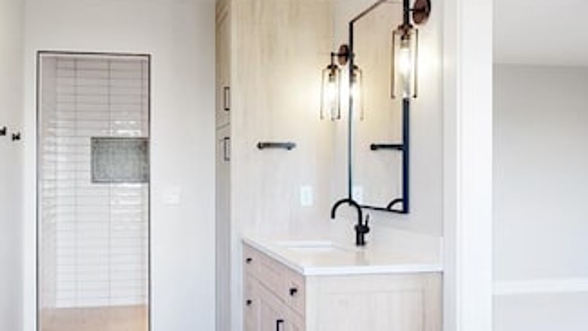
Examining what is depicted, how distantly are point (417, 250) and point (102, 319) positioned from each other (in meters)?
2.81

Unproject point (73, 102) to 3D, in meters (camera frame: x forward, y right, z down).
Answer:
(4.06, -1.72, -0.49)

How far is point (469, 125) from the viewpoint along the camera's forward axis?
2181mm

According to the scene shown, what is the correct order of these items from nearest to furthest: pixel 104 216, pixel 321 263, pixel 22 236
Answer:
1. pixel 321 263
2. pixel 22 236
3. pixel 104 216

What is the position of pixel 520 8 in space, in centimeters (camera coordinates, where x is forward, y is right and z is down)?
(429, 161, -115)

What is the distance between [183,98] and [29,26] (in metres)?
1.15

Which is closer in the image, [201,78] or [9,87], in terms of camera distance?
[9,87]

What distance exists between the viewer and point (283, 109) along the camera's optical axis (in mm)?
3410

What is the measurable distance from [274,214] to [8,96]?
1740 mm

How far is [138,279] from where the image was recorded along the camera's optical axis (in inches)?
170

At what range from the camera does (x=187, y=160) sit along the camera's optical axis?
3.82 meters

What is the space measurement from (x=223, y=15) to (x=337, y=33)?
2.43 feet

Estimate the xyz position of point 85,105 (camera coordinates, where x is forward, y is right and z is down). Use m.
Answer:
(4.08, -1.63, -0.47)

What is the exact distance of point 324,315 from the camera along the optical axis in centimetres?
217

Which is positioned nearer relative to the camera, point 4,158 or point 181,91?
point 4,158

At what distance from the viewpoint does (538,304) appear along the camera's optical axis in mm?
5842

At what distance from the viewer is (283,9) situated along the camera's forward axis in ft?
11.1

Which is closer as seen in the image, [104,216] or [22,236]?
[22,236]

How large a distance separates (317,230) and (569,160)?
4325 millimetres

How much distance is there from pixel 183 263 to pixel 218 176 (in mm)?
666

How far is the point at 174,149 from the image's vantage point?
12.4ft

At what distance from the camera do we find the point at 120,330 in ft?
13.2

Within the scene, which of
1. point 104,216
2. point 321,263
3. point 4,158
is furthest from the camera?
point 104,216
